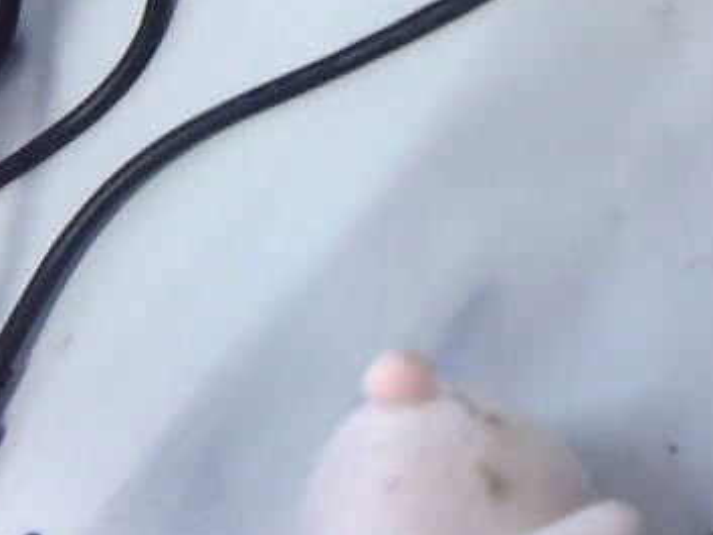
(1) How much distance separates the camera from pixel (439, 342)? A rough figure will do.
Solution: approx. 5 in
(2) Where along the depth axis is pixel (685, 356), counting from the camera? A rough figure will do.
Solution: approx. 4 in
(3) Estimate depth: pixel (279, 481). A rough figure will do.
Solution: approx. 5 in
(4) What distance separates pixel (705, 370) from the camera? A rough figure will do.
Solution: approx. 4 in
